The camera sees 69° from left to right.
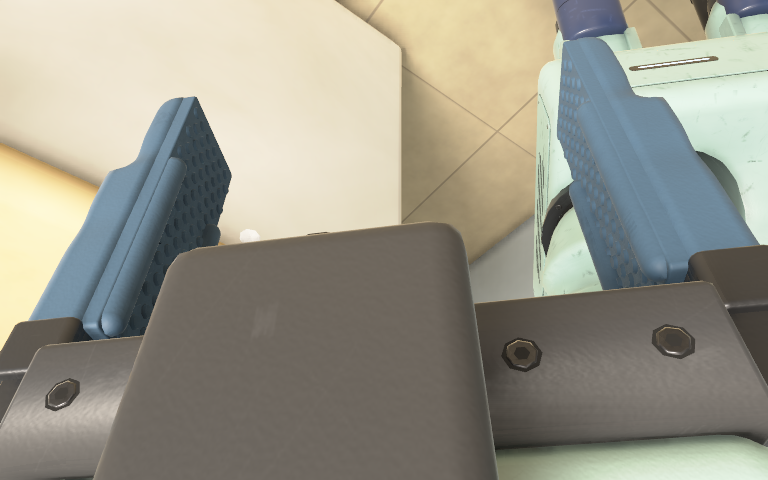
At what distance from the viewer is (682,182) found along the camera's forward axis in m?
0.10

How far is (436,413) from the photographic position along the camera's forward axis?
4.2 centimetres

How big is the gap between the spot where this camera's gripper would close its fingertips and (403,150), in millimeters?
1412

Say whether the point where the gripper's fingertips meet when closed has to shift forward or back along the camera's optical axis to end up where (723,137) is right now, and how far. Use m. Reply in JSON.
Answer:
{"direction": "forward", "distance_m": 0.275}

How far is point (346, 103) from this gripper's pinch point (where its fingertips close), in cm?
87.8

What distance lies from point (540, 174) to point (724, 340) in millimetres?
473

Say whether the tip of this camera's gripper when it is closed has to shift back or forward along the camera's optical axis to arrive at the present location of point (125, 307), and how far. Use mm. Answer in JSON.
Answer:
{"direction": "back", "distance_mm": 52}

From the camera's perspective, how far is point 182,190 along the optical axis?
13.4 centimetres

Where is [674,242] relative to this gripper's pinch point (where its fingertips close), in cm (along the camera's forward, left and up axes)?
(-6.4, -4.7, -3.5)

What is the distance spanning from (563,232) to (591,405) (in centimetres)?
39.6

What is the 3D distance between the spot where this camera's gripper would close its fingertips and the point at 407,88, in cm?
130.5

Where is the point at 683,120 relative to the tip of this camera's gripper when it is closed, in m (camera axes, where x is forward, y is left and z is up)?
(0.267, -0.225, 0.055)

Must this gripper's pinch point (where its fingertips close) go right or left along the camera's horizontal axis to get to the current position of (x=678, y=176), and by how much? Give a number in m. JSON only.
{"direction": "right", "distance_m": 0.052}

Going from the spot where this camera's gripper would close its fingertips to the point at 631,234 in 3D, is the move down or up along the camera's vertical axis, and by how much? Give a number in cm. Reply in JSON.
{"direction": "down", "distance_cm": 3.4}

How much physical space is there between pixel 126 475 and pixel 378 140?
97.5 centimetres

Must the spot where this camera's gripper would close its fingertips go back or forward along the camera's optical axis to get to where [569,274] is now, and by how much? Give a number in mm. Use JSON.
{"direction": "forward", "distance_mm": 267}

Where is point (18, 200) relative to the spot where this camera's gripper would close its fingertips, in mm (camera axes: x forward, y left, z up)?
(365, 337, 2)

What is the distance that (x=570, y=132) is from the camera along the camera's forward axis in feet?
0.46

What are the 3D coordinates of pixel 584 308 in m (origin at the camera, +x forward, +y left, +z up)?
(0.072, -0.026, -0.009)

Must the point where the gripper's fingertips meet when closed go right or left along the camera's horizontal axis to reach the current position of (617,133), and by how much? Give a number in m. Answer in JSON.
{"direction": "right", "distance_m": 0.047}
